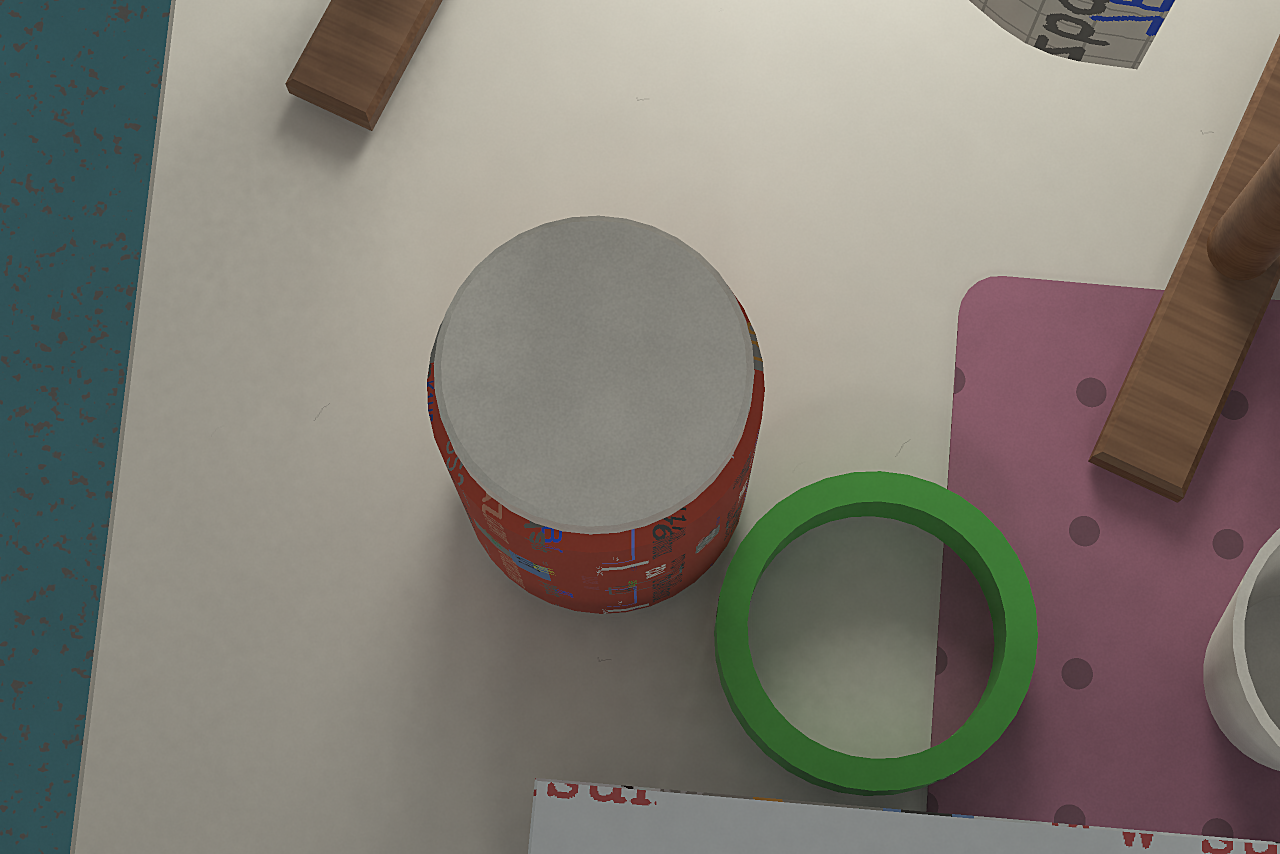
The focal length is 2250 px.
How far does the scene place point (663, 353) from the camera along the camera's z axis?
0.567m

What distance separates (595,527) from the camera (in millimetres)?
561

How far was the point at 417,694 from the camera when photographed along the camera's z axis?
0.684 m

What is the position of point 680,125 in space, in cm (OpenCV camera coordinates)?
(1.3, -9.7, 72.4)

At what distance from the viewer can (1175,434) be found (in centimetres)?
68.6

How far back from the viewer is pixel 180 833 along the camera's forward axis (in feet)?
2.216

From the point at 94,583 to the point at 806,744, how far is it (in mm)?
769

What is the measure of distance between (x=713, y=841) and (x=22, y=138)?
3.065ft

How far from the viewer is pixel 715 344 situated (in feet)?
1.860

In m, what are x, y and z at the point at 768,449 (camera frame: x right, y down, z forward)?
(0.040, 0.007, 0.701)

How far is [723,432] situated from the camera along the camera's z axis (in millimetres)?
562

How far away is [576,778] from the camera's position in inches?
26.71

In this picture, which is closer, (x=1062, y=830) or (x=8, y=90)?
(x=1062, y=830)

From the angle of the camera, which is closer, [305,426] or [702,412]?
[702,412]

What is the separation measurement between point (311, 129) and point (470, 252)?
2.61 inches

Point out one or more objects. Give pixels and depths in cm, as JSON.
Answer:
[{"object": "jar", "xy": [598, 411], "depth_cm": 56.3}]

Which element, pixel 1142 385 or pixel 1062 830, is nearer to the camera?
pixel 1062 830

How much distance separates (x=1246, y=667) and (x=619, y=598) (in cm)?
17.7
